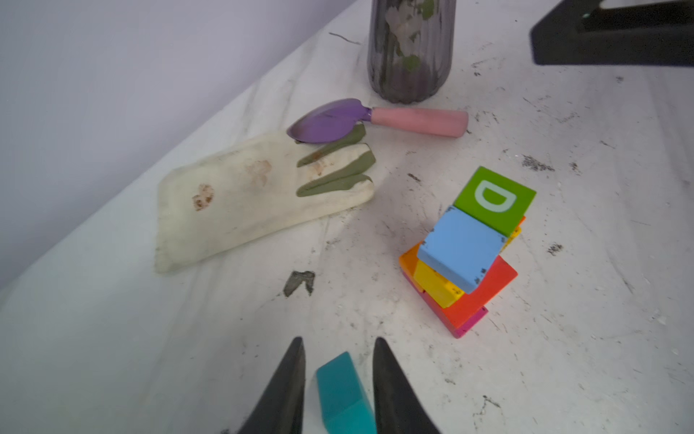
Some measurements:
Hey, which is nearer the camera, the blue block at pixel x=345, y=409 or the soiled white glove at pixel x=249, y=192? the blue block
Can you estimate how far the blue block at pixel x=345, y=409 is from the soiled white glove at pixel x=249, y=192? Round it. around 21 cm
